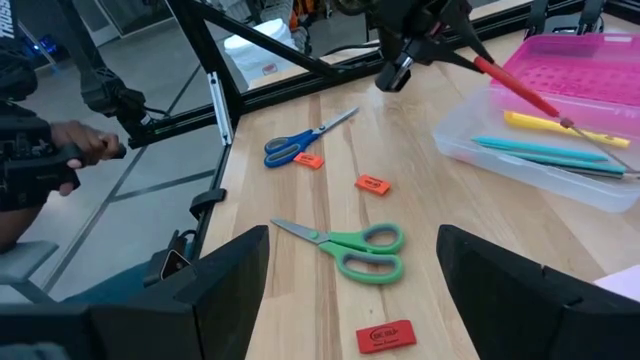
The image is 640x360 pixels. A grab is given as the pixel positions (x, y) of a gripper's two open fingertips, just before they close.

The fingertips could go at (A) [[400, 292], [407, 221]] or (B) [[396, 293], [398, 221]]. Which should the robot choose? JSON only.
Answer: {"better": "B", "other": "slips"}

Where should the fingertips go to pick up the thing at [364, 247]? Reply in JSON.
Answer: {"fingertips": [[346, 291], [353, 228]]}

